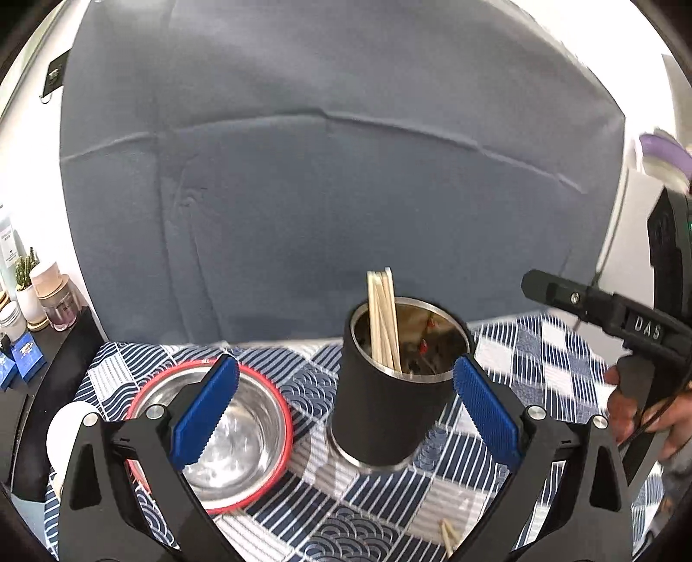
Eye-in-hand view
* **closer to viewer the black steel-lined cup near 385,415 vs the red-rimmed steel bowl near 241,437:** black steel-lined cup
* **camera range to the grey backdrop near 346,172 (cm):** 28.5
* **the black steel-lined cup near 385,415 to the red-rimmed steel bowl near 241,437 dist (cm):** 16.5
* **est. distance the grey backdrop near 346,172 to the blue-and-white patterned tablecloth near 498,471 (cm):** 40.4
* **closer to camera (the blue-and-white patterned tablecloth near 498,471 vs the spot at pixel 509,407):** spot at pixel 509,407
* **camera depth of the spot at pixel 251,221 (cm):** 29.2
